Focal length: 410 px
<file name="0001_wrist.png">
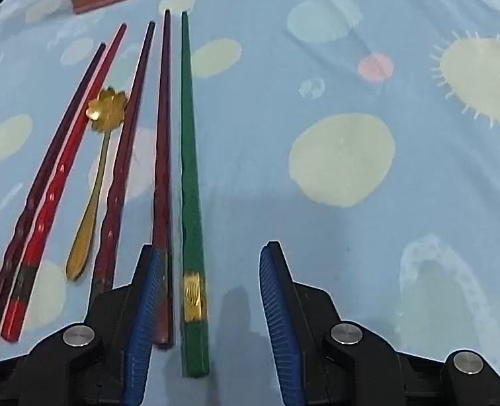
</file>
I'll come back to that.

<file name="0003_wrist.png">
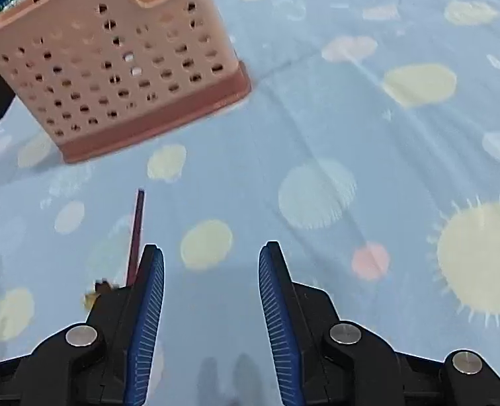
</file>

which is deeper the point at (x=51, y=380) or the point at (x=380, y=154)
The point at (x=380, y=154).

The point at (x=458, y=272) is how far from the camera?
0.172m.

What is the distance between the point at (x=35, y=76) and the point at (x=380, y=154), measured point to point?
0.259m.

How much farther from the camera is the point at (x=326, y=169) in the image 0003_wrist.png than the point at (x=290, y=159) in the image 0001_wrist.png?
0.066m.

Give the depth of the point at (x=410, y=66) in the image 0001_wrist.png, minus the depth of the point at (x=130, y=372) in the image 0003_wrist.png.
0.112m.

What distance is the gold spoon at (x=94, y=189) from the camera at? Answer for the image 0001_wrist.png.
0.197m.

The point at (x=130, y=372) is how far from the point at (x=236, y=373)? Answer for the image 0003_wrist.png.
0.118m.

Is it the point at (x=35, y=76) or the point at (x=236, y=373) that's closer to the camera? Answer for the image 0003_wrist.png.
The point at (x=236, y=373).

